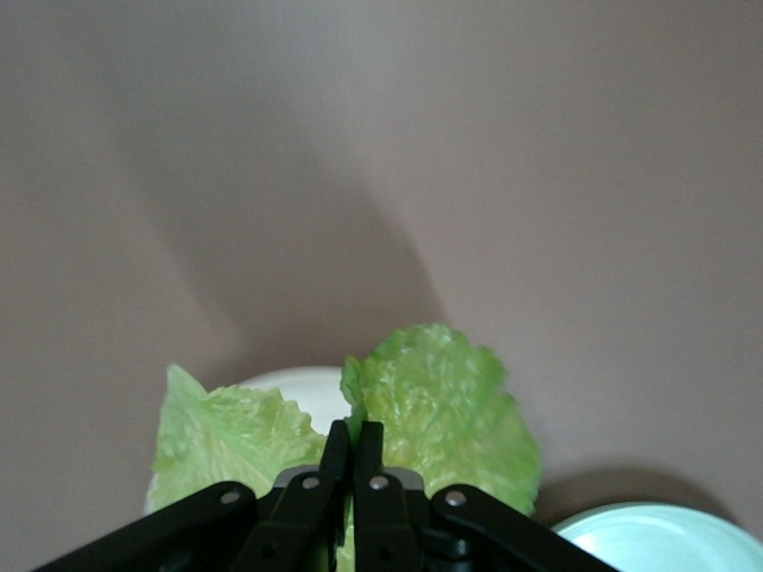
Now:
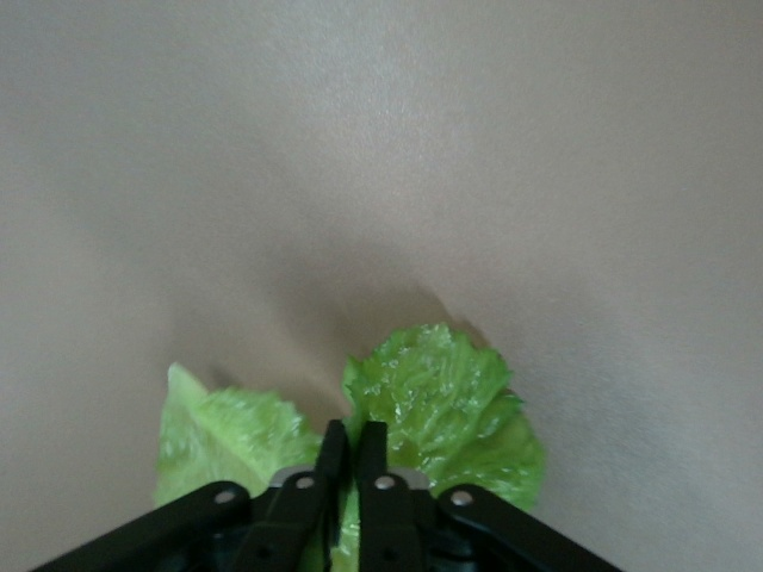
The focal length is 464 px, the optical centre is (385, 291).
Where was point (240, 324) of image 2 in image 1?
out of view
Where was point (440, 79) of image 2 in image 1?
out of view
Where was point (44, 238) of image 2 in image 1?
out of view
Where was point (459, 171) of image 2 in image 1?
out of view
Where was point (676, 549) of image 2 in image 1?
[397, 103]
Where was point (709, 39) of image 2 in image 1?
out of view
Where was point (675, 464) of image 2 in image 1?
[404, 33]
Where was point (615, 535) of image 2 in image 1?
[356, 85]
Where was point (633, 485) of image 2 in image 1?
[374, 45]
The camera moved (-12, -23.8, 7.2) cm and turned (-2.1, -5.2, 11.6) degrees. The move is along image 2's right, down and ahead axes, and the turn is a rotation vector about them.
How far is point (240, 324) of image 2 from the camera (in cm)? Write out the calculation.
Match in image 1: out of view, so can't triangulate
Depth ≈ 19.9 cm
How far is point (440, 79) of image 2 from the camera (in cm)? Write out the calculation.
Match in image 1: out of view, so can't triangulate
Depth ≈ 17.6 cm
